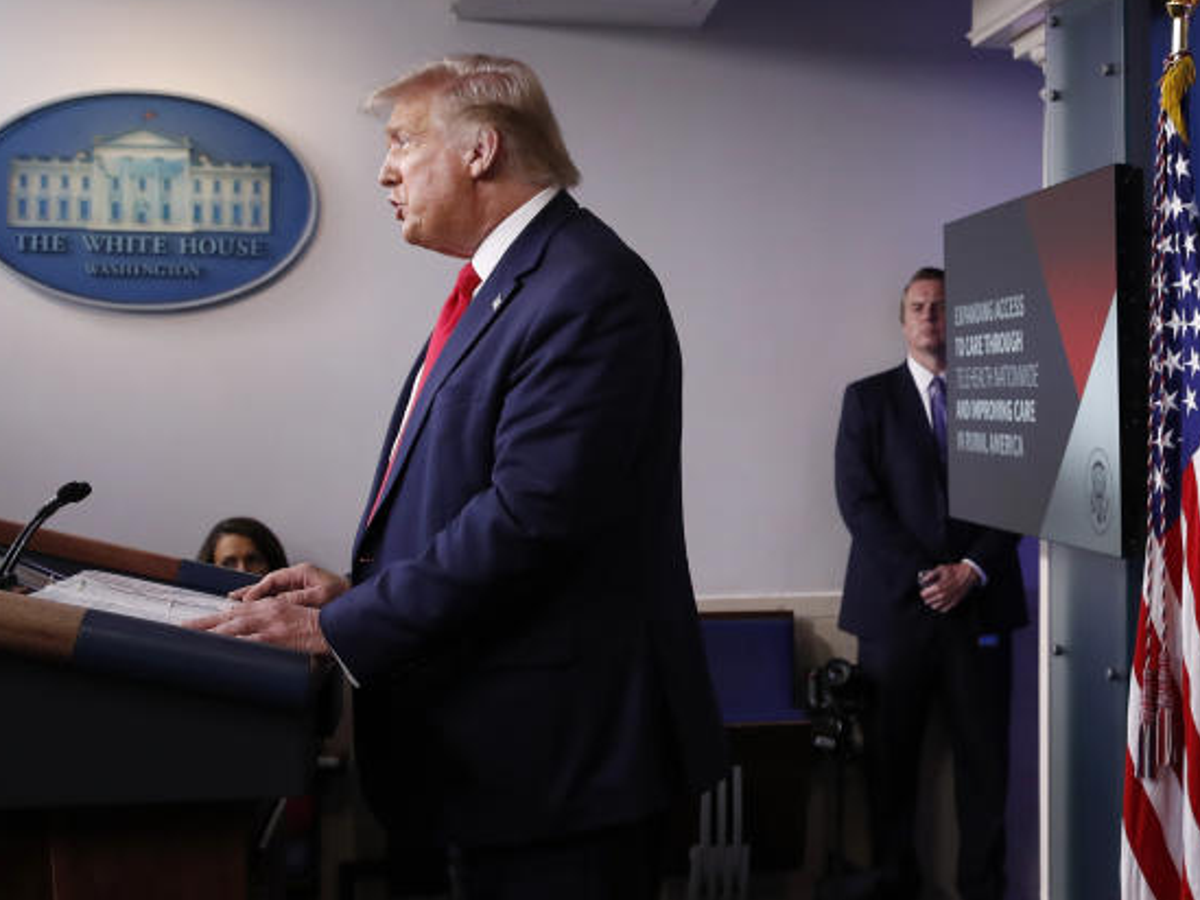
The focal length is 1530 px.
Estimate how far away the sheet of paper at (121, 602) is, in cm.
161.2
